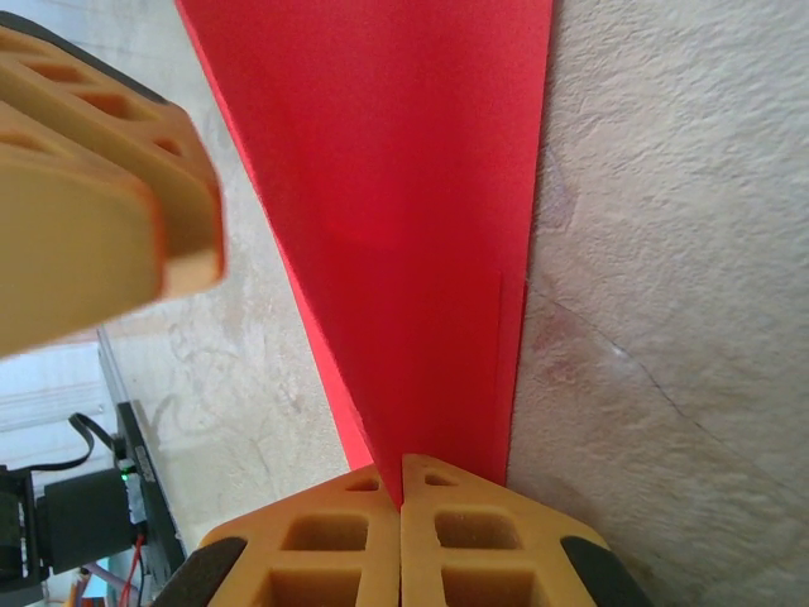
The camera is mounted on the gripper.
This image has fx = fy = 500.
how far is the red paper at column 383, row 116 in front of gripper along the direction its pointing
Round it.
Close to 2 cm.

The red paper at column 383, row 116 - up or down from the gripper axis in the wrist image?
Go up.

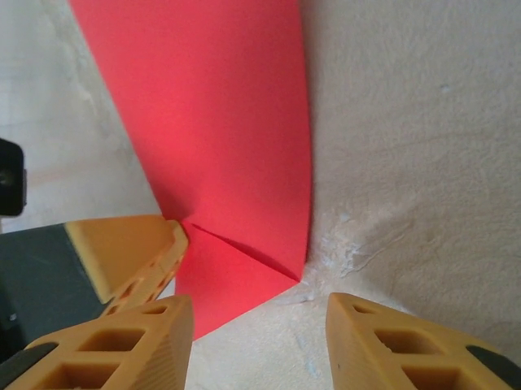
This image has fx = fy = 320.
how far is the red paper at column 205, row 76 in front of gripper along the direction its pointing
Round it.
Close to 5 cm.

The red paper at column 205, row 76 - up or down from the gripper axis in the wrist image?
Go up.

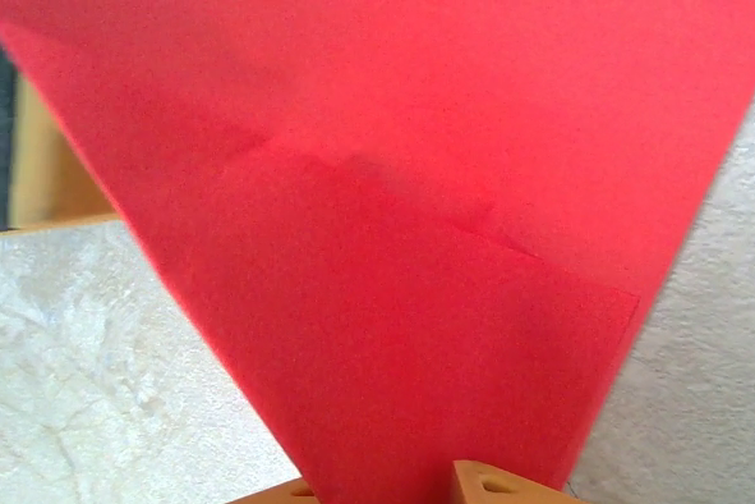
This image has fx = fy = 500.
how far is the bright red paper sheet at column 415, row 210 in front of gripper along the direction its pointing
Round it.
Close to 3 cm.

The bright red paper sheet at column 415, row 210 - up or down from the gripper axis in the wrist image?
Go up.

